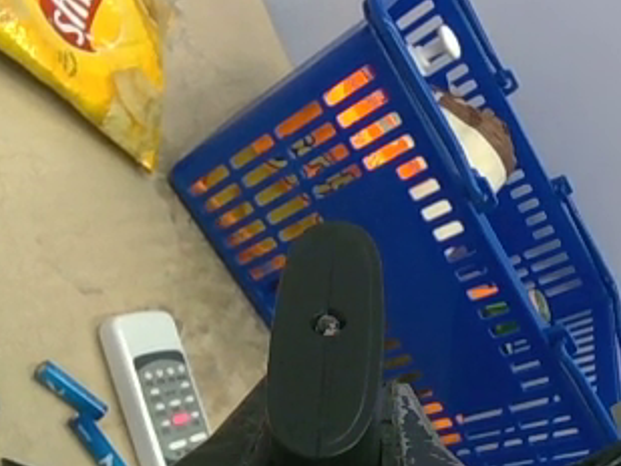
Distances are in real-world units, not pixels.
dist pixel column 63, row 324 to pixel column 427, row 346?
about 0.251 m
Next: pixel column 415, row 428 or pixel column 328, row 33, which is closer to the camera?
pixel column 415, row 428
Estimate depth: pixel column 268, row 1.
about 0.881 m
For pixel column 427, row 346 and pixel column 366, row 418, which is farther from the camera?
pixel column 427, row 346
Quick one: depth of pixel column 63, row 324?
about 0.443 m
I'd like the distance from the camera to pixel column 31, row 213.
about 0.457 m
